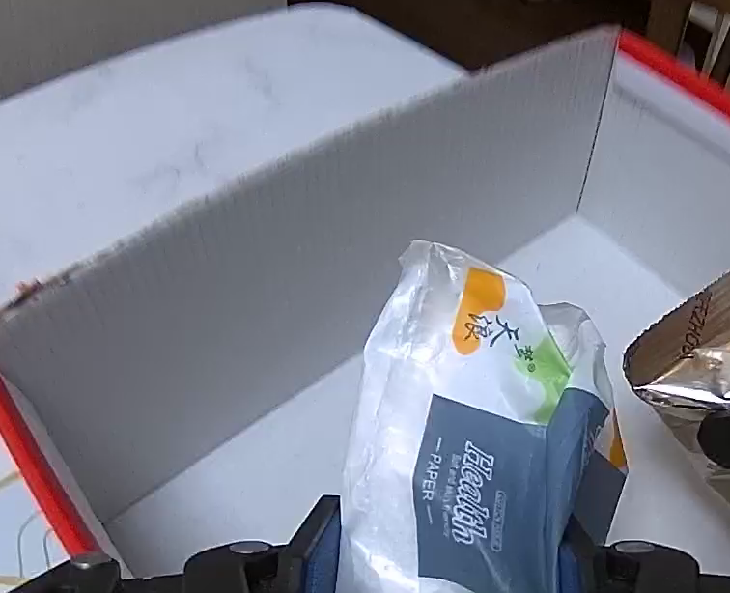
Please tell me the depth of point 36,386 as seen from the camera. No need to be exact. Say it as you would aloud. Twenty centimetres.
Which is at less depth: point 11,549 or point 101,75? Point 11,549.
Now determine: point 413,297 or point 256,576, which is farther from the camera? Point 413,297.
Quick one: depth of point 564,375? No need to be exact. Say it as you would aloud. Fourteen centimetres.
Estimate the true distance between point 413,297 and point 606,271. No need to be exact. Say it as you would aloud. Twenty-one centimetres.
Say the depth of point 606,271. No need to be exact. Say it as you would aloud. Thirty-three centimetres.
